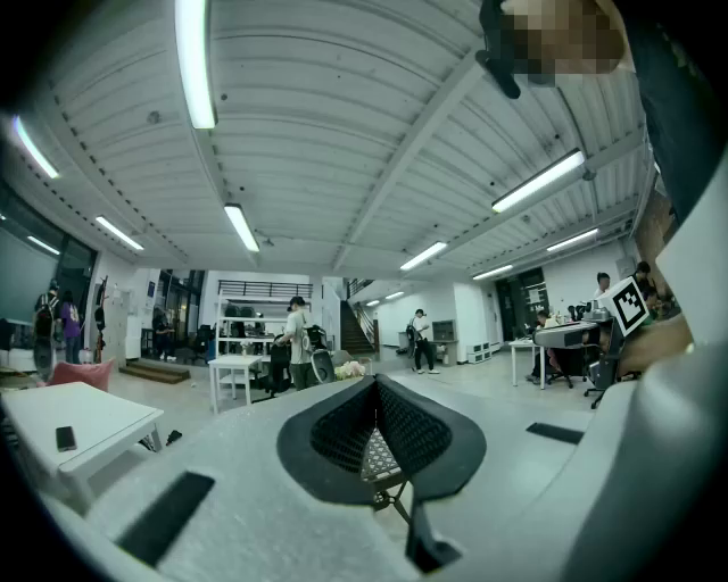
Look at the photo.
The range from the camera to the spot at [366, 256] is 13.2 ft.
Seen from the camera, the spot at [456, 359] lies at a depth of 14.4 ft.
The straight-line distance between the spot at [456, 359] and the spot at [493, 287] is 10.5 ft.
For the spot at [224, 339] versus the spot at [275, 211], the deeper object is the spot at [224, 339].
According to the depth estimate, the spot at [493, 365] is 11.9 ft from the camera.
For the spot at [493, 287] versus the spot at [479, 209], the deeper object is the spot at [493, 287].
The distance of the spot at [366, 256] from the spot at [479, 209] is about 8.3 ft.
